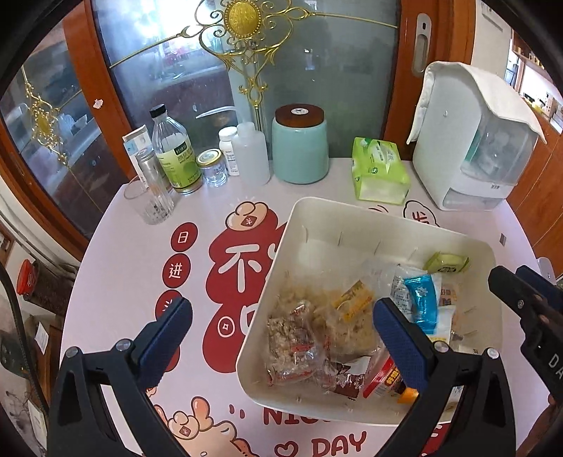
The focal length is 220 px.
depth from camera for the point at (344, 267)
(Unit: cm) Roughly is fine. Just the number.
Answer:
31
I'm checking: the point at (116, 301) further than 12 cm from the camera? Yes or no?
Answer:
yes
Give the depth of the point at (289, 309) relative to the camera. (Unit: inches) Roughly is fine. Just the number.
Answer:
10
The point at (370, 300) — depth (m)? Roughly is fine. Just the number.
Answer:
0.21
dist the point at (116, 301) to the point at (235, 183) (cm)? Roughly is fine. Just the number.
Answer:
34
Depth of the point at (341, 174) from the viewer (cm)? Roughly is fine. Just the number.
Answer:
43
